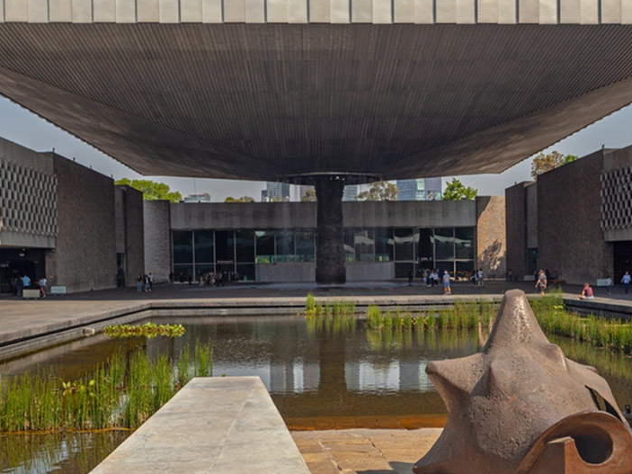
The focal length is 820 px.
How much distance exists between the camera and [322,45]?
20.3 m

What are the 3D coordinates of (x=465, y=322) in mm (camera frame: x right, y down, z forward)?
(3192, 1816, 17376)

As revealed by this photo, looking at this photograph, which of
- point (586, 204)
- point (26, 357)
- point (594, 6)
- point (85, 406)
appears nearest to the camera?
point (85, 406)

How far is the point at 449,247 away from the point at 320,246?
11820mm

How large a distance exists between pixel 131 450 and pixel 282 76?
1883 centimetres

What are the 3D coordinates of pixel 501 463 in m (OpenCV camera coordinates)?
(0.99, 1.21, 4.35)

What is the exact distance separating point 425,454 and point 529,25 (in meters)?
14.9

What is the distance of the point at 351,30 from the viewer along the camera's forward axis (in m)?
19.3

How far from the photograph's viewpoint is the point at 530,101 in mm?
25043

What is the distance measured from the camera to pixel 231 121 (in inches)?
1097

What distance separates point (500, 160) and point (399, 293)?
14759 mm

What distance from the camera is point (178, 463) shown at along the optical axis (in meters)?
4.39

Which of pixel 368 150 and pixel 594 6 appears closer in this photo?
pixel 594 6

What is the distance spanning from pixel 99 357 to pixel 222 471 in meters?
9.70

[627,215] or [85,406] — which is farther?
[627,215]

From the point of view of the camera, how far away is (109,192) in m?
40.3

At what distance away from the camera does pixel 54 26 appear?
61.6 feet

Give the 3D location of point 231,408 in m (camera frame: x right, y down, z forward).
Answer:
(-0.61, 1.26, 6.10)

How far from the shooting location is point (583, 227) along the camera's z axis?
34.8 meters

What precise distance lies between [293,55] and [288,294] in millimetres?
10502

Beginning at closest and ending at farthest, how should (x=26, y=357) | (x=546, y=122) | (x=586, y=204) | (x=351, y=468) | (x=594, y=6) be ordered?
(x=351, y=468) < (x=26, y=357) < (x=594, y=6) < (x=546, y=122) < (x=586, y=204)

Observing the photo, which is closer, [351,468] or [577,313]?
[351,468]

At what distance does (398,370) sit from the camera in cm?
1132
